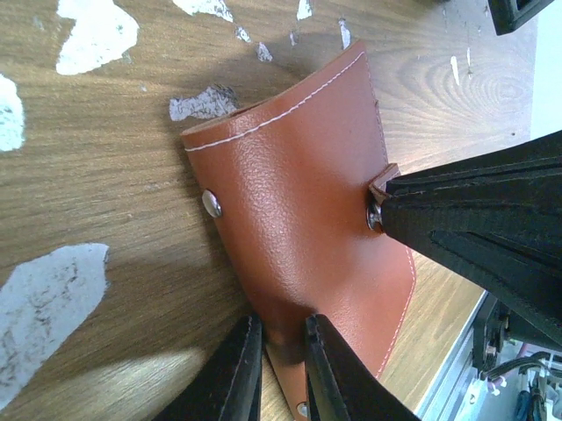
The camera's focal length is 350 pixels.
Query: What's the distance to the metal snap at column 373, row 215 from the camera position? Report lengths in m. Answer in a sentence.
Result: The z-distance from the camera to the metal snap at column 373, row 215 is 0.114 metres.
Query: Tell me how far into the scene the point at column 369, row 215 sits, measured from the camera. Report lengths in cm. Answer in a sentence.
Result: Measured from the camera, the point at column 369, row 215 is 11.4 centimetres away.
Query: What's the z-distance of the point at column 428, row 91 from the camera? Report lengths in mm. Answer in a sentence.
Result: The point at column 428, row 91 lies at roughly 189 millimetres from the camera.
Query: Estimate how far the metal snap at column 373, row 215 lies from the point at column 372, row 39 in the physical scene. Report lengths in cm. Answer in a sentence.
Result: The vector from the point at column 372, row 39 to the metal snap at column 373, row 215 has a length of 7.5 centimetres.
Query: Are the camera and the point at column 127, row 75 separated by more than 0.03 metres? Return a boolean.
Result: true
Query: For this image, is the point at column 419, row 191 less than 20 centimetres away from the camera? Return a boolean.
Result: true
